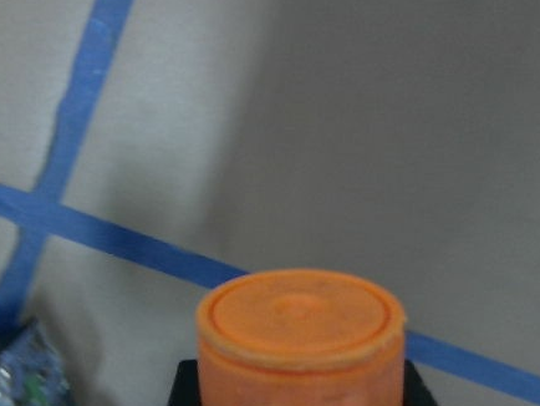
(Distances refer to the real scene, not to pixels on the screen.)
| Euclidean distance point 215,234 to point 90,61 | 0.064 metres |
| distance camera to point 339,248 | 0.185 metres |
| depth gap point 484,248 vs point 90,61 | 0.027 metres |
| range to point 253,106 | 0.170 metres |
